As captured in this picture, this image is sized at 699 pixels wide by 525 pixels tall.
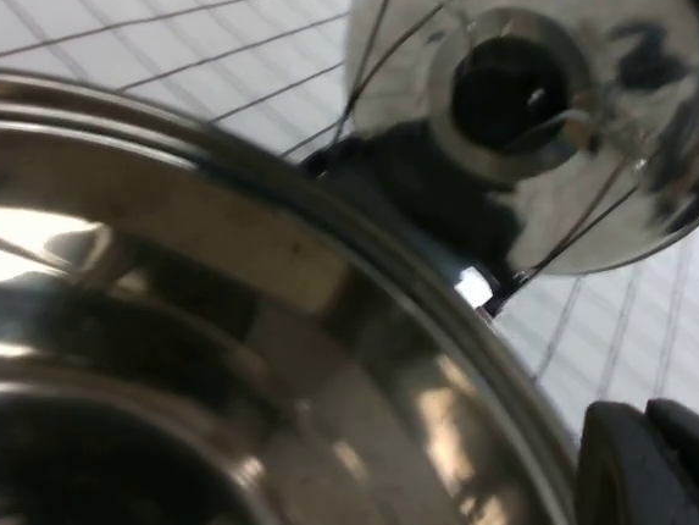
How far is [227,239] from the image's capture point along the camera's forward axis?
23.5cm

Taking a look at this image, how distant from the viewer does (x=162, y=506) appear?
0.808 ft

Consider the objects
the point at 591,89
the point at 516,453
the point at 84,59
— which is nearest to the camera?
the point at 516,453

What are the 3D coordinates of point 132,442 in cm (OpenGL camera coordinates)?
(-7.2, -6.0, -24.6)

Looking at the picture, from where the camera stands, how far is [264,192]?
23.1cm

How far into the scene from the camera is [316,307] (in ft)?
0.793

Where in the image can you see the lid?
[623,164]

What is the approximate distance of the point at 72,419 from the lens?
0.793ft

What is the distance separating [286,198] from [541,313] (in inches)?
11.43

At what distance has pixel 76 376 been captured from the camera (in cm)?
24.0

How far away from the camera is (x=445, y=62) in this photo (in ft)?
1.137

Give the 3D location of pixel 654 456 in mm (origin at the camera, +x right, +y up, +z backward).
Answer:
(38, -24, -91)

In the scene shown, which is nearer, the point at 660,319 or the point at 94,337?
the point at 94,337

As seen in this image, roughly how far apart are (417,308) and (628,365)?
0.307 meters

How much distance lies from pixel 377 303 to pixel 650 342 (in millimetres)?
354

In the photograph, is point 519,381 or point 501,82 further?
point 501,82

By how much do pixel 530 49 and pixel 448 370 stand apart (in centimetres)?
16.6

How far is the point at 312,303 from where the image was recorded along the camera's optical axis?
242 mm
